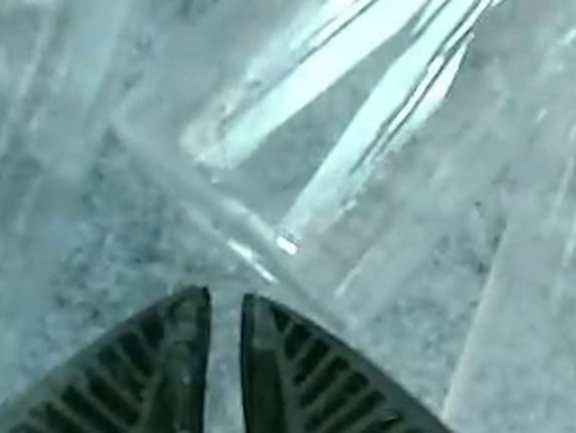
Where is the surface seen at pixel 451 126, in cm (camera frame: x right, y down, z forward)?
(2.5, -1.4, 13.8)

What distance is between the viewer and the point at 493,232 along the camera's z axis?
139 millimetres

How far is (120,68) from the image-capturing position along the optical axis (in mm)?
134

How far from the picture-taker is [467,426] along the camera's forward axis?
0.138 meters

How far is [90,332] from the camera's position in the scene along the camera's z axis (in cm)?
13.2

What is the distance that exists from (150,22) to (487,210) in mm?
59

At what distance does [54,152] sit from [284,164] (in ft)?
0.111

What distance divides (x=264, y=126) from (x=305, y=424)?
52 millimetres

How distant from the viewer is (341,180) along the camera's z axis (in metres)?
0.136

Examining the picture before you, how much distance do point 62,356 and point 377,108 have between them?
5.9 centimetres

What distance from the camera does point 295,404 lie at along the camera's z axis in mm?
100

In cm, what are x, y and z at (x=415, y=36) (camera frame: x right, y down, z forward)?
(2.0, -2.8, 13.8)

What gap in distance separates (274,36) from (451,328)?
0.170ft

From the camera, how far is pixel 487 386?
0.453ft

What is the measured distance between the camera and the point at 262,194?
0.442ft

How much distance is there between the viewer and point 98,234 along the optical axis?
13.2 cm

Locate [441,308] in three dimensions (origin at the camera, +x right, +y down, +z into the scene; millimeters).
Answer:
(23, 14, 137)
